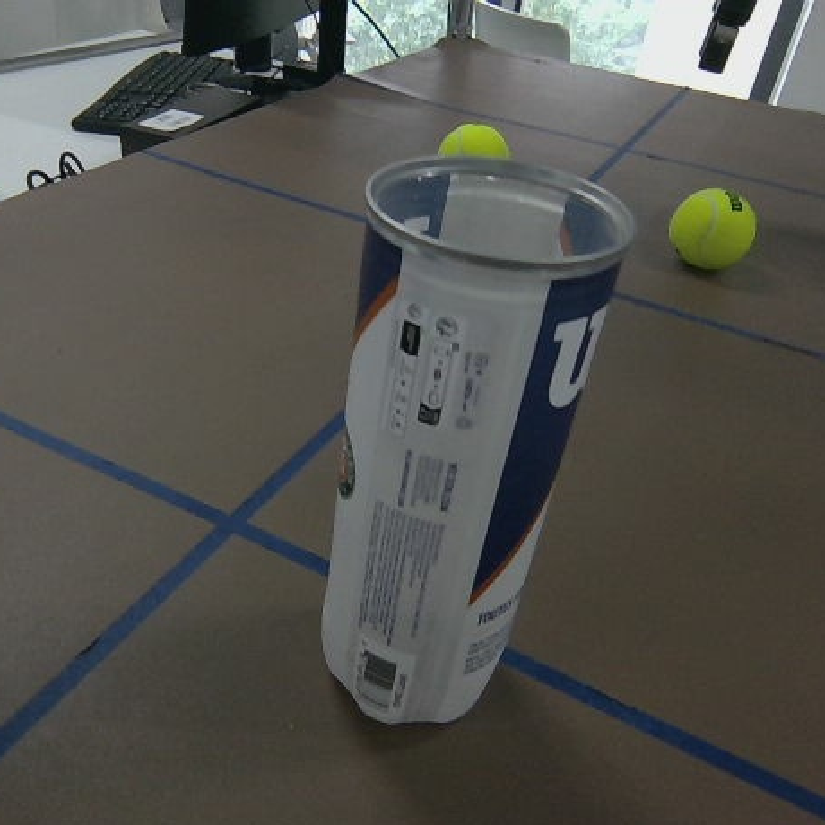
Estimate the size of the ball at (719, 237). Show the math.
Real size ≈ 6.5 cm
Endpoints: (692, 196), (735, 260)
Apparent size = √((735 - 692)² + (260 - 196)²) = 77 px
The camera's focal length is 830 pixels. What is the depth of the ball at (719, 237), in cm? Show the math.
Distance = focal length · real size / apparent size = 830 · 6.5 / 77 = 70.1 cm
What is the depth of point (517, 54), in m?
1.326
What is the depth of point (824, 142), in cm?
108.4
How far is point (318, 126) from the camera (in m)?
0.947
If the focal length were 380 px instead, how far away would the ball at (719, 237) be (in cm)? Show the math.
Distance = focal length · real size / apparent size = 380 · 6.5 / 77 = 32.1 cm
